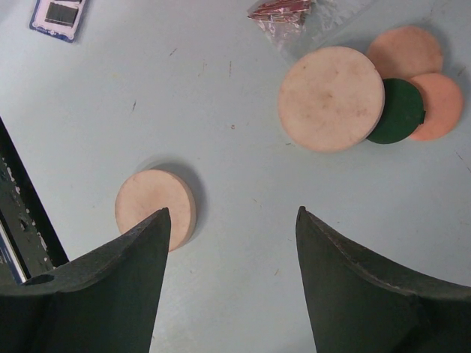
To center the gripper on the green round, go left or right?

right

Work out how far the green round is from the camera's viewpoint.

about 9.9 inches

